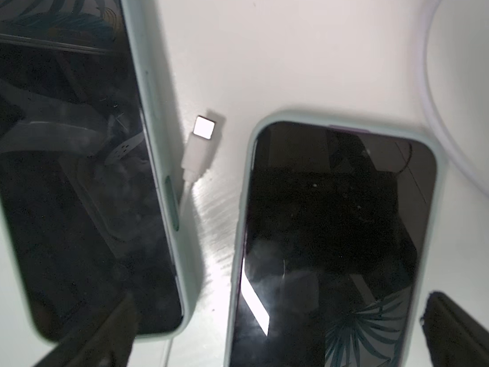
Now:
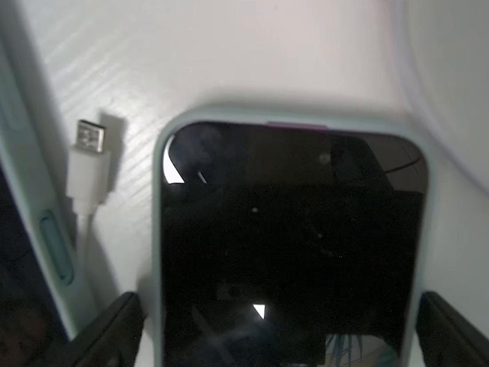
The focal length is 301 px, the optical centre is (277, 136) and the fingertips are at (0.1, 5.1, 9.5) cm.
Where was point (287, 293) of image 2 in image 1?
[333, 248]
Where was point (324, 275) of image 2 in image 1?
[359, 236]
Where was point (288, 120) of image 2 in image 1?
[343, 125]
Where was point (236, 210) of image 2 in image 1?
[301, 185]
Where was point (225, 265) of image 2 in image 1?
[290, 225]
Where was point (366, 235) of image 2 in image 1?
[390, 209]
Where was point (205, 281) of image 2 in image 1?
[274, 235]
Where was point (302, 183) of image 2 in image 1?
[343, 172]
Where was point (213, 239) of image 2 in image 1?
[283, 206]
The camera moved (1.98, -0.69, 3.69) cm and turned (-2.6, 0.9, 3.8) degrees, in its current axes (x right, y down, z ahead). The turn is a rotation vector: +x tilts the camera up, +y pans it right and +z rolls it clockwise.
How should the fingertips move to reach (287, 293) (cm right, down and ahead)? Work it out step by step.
Match in image 1: (333, 248)
Lens distortion: small
Without the rotation = (333, 248) rotated by (2.6, -0.9, -3.8) degrees = (334, 229)
Disparity in y = 229 - 293 = -64 px
Pixels from centre = 229 - 136 = 93 px
Depth = (focal length * move down - pixels from centre * move ahead) / disparity = (301 * (-0.69) - 93 * 3.69) / (-64) = (-207.69 - 343.17) / (-64) = -550.86 / (-64) = 8.6 cm
Right of the camera ≈ 0.3 cm
Down from the camera ≈ 4.2 cm
From the fingertips = (right, down, depth) - fingertips = (0.3, 4.2, 8.6) - (0.1, 5.1, 9.5) = (0.2, -0.9, -0.9) cm
Would closing now pinch that exact spot? maybe
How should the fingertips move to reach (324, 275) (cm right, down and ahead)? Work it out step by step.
Match in image 1: (359, 236)
Lens distortion: small
Without the rotation = (359, 236) rotated by (2.6, -0.9, -3.8) degrees = (359, 215)
Disparity in y = 215 - 275 = -60 px
Pixels from centre = 215 - 136 = 79 px
Depth = (focal length * move down - pixels from centre * move ahead) / disparity = (301 * (-0.69) - 79 * 3.69) / (-60) = (-207.69 - 291.51) / (-60) = -499.2 / (-60) = 8.3 cm
Right of the camera ≈ 1.3 cm
Down from the camera ≈ 3.6 cm
From the fingertips = (right, down, depth) - fingertips = (1.3, 3.6, 8.3) - (0.1, 5.1, 9.5) = (1.2, -1.5, -1.2) cm
Would closing now pinch that exact spot? no
